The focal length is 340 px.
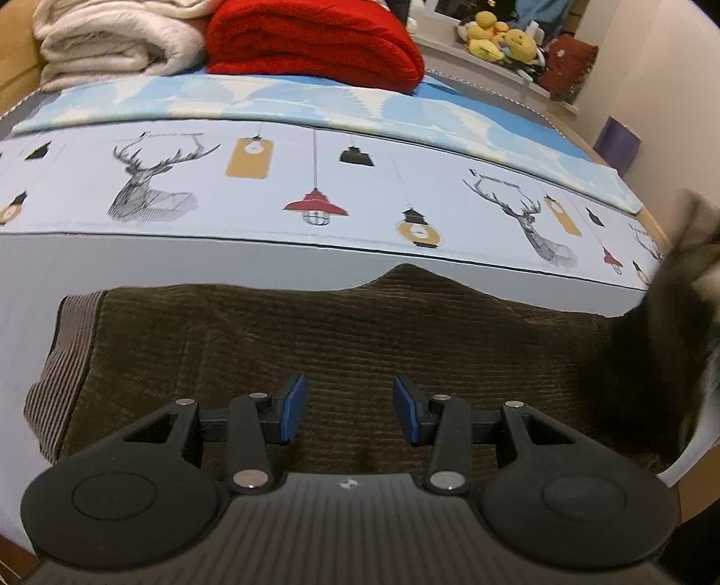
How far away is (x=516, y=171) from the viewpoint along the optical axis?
2.263 ft

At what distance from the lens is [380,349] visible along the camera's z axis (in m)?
0.293

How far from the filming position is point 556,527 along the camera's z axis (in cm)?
4.1

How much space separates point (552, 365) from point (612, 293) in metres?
0.318

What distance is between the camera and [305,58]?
680 millimetres

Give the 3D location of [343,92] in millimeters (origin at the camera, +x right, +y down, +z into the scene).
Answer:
(-20, -502, 701)

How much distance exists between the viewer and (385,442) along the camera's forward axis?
0.246 metres

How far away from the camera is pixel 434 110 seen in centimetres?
75.9

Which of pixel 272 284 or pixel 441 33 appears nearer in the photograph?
pixel 272 284

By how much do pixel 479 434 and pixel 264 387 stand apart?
0.619 ft

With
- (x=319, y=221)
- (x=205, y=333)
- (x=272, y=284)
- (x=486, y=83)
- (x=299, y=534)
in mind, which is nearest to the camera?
(x=299, y=534)

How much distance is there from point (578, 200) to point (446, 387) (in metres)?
0.753

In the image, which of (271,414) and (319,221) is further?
(319,221)

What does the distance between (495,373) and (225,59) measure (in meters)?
0.898

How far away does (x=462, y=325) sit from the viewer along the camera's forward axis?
32.6cm

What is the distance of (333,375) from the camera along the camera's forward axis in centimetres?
27.2

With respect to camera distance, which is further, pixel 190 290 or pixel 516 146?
pixel 516 146

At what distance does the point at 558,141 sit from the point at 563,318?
42.74 inches

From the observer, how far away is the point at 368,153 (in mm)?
554

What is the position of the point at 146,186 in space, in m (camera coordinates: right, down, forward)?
(-0.287, -0.160, 0.388)

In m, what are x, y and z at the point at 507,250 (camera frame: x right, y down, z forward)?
(0.240, -0.077, 0.475)

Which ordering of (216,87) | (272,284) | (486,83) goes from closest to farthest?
(272,284), (216,87), (486,83)

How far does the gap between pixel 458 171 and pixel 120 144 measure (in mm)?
635
